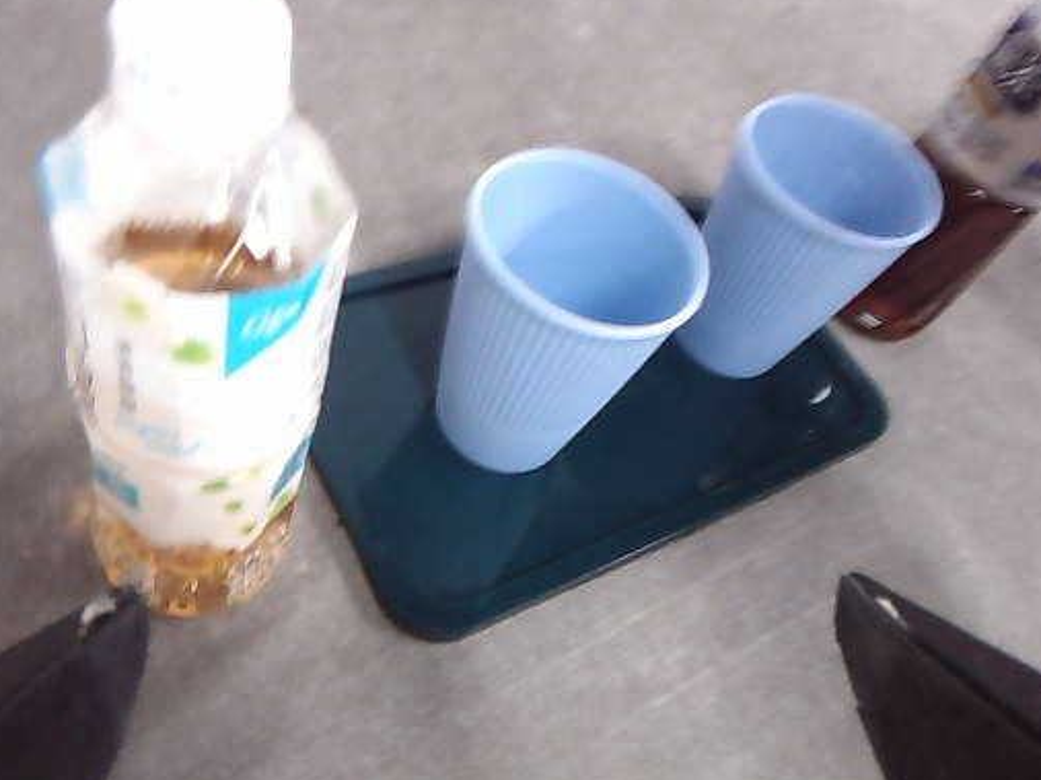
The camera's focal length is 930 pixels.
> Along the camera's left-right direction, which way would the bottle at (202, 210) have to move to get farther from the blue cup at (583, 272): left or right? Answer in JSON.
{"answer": "left"}
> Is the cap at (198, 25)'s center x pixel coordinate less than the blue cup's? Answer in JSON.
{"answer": "yes"}
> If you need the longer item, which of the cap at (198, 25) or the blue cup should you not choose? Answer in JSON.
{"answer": "the cap"}
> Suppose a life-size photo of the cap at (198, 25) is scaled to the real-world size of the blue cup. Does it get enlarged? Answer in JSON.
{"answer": "yes"}
